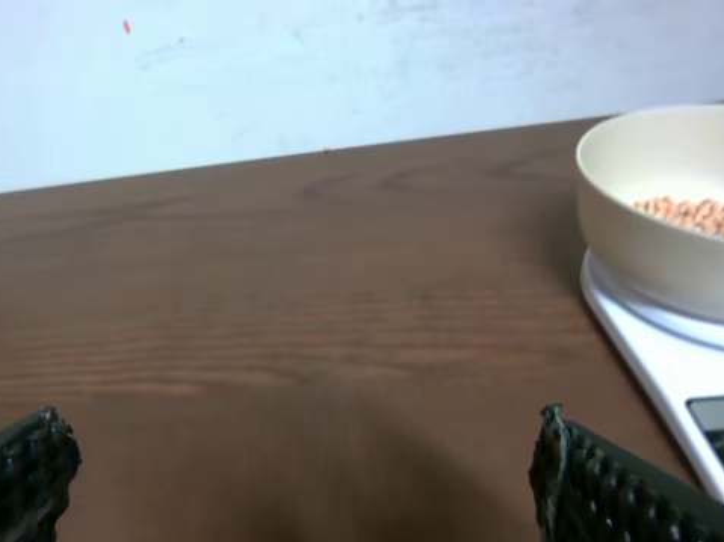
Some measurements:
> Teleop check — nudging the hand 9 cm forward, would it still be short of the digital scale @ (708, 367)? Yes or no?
Yes.
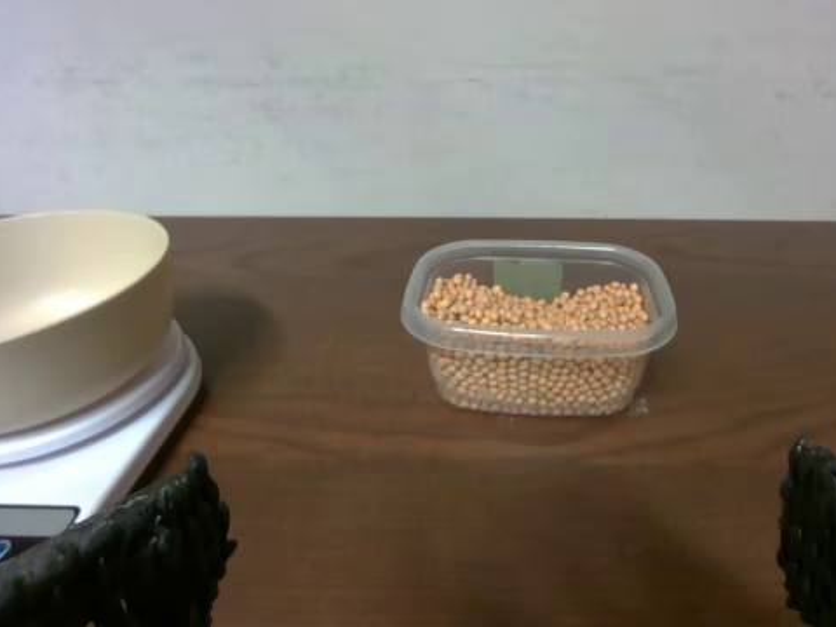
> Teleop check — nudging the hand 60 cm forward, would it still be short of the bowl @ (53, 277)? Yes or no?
No.
